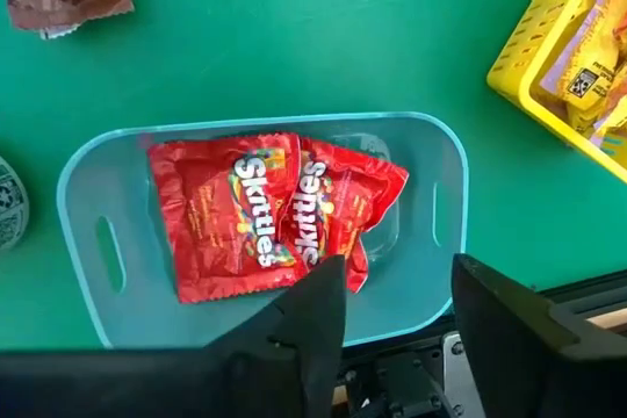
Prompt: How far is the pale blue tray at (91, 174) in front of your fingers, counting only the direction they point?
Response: 3.7 centimetres

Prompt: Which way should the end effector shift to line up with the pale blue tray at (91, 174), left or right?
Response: left

